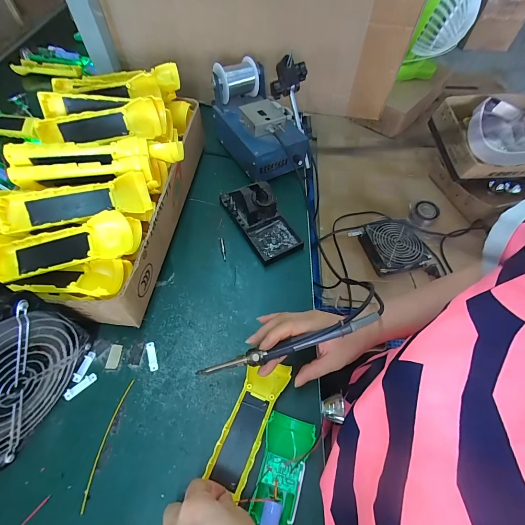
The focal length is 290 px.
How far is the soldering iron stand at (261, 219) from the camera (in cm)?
46.4
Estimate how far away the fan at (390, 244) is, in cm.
66.6
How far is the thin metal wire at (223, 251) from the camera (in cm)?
46.2
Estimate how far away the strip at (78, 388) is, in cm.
34.5
